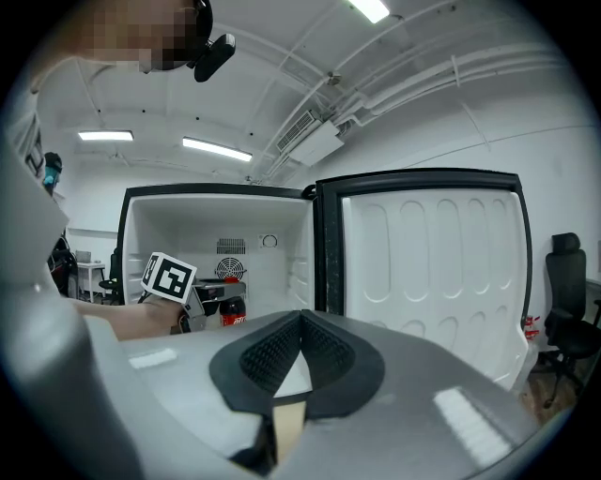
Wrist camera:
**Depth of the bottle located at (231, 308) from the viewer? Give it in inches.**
10.9

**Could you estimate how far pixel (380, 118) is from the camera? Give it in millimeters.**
1671

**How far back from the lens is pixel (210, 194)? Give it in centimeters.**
22.1

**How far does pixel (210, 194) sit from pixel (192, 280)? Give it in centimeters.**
15.1

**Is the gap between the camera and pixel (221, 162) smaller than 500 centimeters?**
yes

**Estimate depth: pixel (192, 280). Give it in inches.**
7.7

